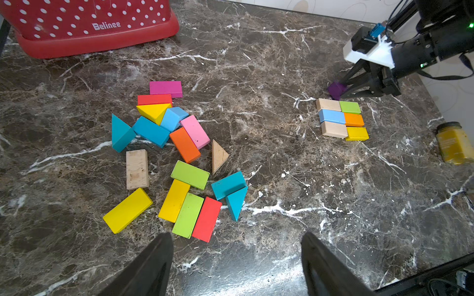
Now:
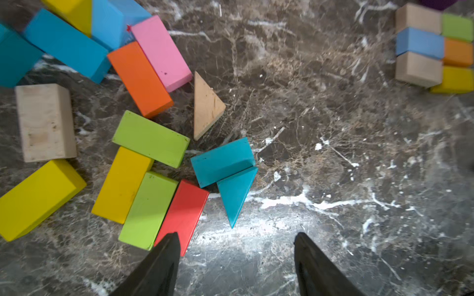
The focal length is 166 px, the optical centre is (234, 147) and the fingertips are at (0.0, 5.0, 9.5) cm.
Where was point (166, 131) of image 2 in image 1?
[198, 170]
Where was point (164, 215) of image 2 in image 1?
[197, 217]
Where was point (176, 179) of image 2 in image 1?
[202, 197]
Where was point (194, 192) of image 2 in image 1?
[213, 203]
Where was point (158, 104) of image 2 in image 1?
[193, 156]
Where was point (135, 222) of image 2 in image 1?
[181, 222]
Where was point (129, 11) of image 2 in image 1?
[181, 114]
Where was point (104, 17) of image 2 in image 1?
[169, 118]
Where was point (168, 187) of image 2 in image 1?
[199, 200]
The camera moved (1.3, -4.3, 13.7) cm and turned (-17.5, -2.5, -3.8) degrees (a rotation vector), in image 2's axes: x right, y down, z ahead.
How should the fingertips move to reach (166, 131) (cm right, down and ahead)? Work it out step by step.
Same point in image 1: (198, 170)
Lens distortion: small
Corrected for the turn = (198, 170) rotated by (17.5, 2.5, 3.8) degrees = (206, 117)
Disparity in x = 206 - 166 = 40 px
Pixels from centre = 206 - 234 = -28 px
Depth = (focal length × move right - pixels from centre × move ahead) / disparity = (166 × 1.3 - (-28) × 13.7) / 40 = (215.8 - (-383.6)) / 40 = 599.4 / 40 = 15.0 cm
Right of the camera = (x - centre x) × depth / focal length = (166 - 234) × 15.0 / 166 = -6.1 cm
Down from the camera = (y - centre y) × depth / focal length = (131 - 147) × 15.0 / 166 = -1.4 cm
From the fingertips = (right, down, depth) - fingertips = (-6.1, -1.4, 15.0) - (0.0, 5.0, 9.5) = (-6.1, -6.4, 5.5) cm
Between the fingers? no
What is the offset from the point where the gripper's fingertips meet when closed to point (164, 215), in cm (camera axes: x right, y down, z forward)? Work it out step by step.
Same point in image 1: (197, 217)
Lens distortion: small
Corrected for the turn = (197, 217) rotated by (17.5, 2.5, 3.8) degrees = (204, 160)
Disparity in y = 160 - 215 = -55 px
Pixels from centre = 160 - 147 = 13 px
Depth = (focal length × move down - pixels from centre × move ahead) / disparity = (166 × (-4.3) - 13 × 13.7) / (-55) = (-713.8 - 178.1) / (-55) = -891.9 / (-55) = 16.2 cm
Right of the camera ≈ -6.9 cm
Down from the camera ≈ 6.2 cm
From the fingertips = (right, down, depth) - fingertips = (-6.9, 6.2, 16.2) - (0.0, 5.0, 9.5) = (-6.9, 1.2, 6.7) cm
Between the fingers? no
